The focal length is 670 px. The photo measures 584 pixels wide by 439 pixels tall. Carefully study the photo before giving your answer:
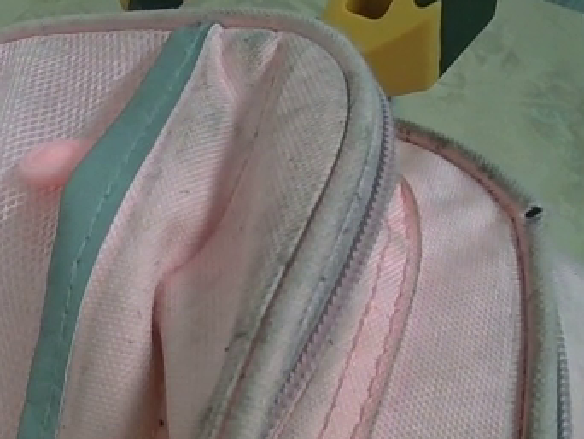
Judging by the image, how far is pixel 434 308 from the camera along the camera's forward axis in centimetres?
12.3

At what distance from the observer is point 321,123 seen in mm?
111

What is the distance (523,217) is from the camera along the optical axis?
0.14 m

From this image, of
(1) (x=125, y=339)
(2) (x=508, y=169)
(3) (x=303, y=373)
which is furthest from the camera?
(2) (x=508, y=169)

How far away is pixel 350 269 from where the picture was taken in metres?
0.10

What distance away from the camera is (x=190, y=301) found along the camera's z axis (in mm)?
108

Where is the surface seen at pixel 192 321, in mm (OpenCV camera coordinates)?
(-16, 16, 104)

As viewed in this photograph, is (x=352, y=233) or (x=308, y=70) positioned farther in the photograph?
(x=308, y=70)

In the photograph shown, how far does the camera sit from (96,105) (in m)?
0.15

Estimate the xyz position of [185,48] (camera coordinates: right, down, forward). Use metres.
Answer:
(-0.022, -0.035, 0.140)

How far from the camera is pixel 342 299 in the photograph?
0.316ft

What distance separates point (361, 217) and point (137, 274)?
0.135 feet

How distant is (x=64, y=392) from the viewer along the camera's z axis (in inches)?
4.50

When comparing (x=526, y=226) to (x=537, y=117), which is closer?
(x=526, y=226)

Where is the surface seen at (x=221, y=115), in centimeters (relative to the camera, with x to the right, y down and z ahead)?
(-1.4, -1.9, 12.7)

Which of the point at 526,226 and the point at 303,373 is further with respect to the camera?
the point at 526,226

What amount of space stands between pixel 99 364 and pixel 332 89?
6.1cm

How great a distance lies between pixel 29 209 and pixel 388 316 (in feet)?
0.26

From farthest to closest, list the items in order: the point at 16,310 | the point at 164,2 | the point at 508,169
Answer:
the point at 508,169 > the point at 164,2 > the point at 16,310

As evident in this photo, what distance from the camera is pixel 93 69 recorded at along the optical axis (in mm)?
155

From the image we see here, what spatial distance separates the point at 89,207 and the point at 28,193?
0.093ft

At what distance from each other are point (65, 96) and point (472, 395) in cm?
10.9

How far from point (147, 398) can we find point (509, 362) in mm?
63
